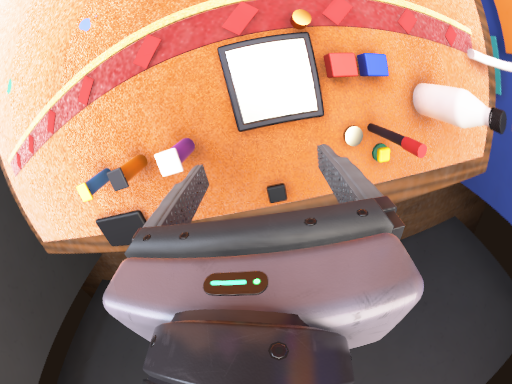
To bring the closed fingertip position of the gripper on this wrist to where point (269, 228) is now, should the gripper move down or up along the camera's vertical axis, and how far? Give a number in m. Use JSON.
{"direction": "down", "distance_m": 0.039}

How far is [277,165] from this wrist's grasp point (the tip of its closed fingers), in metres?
0.15

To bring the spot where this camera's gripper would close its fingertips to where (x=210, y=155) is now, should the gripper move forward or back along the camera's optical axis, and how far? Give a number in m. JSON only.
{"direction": "forward", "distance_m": 0.130}

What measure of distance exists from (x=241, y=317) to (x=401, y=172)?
435 millimetres

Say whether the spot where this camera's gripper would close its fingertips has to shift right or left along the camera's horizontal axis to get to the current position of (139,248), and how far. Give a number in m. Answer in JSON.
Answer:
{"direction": "left", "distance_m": 0.055}

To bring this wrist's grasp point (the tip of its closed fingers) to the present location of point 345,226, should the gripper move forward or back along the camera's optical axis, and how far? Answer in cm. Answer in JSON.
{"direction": "back", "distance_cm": 12.2}

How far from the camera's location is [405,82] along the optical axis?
242 millimetres

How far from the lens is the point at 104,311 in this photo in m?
1.35

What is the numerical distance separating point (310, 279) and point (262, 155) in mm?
282

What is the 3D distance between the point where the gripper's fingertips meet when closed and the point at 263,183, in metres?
0.16

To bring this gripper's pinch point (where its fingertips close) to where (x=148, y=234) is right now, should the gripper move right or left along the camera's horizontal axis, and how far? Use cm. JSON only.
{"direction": "left", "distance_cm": 5.5}

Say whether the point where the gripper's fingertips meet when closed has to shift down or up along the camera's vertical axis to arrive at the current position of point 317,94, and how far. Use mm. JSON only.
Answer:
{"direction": "up", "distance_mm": 122}

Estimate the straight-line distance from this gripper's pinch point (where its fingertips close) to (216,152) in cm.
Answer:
15.1

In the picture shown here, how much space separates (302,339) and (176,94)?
1.066 feet

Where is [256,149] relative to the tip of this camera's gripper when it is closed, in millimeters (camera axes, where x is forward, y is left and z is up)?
(127, 4, 44)

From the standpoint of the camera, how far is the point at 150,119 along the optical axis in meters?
0.28

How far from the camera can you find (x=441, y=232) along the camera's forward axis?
1303mm

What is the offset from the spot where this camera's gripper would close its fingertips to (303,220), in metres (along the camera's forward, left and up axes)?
(-0.114, -0.013, -0.036)

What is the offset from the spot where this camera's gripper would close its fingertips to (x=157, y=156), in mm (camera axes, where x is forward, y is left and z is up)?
(43, 133, 21)

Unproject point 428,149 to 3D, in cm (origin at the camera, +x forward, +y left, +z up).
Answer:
(30.3, -38.4, 9.4)
